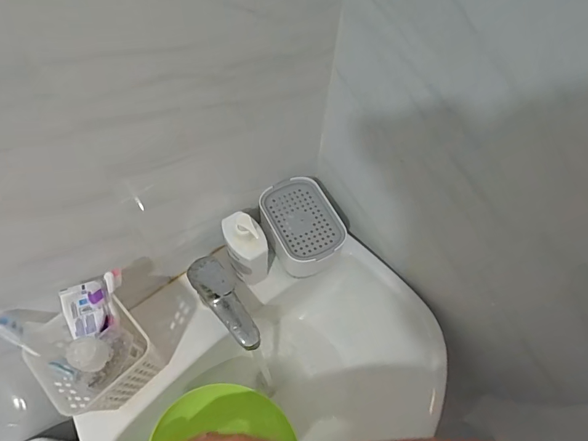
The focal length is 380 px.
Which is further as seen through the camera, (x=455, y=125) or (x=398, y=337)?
(x=398, y=337)

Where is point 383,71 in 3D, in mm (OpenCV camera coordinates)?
(98, -162, 416)

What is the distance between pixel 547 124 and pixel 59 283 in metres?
0.497

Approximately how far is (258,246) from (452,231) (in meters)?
0.252

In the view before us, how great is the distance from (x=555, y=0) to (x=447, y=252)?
30.9 centimetres

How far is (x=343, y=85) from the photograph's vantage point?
0.479 meters

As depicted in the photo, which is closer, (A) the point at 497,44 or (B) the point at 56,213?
(A) the point at 497,44

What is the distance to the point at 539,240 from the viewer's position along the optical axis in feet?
1.248

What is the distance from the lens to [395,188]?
524 millimetres

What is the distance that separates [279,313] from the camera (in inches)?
27.13

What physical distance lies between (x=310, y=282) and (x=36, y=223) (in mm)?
416

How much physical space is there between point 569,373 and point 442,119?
0.323m

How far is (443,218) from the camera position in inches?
18.92

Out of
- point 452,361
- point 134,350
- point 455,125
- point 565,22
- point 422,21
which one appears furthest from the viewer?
point 452,361

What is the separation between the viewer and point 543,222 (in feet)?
1.198

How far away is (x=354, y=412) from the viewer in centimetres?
61.6

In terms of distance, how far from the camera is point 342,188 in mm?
618

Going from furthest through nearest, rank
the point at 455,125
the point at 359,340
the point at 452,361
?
the point at 359,340 > the point at 452,361 > the point at 455,125

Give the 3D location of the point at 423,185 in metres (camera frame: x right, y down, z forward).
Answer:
(0.163, -0.044, 0.477)

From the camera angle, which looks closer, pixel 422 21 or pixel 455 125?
pixel 422 21

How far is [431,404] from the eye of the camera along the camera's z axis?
1.803ft

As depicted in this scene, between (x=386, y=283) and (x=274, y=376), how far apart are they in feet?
0.851

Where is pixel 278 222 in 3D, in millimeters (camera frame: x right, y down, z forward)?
(-22, 2, 576)
